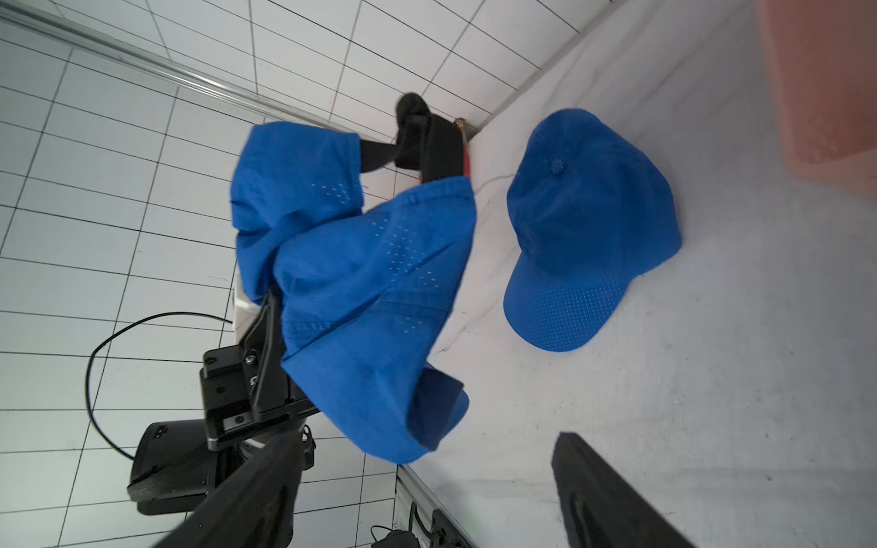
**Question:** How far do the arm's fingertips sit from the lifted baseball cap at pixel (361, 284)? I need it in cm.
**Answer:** Estimated at 7.8 cm.

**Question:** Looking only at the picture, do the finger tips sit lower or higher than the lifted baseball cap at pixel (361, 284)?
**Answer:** In the picture, the finger tips appear lower than the lifted baseball cap at pixel (361, 284).

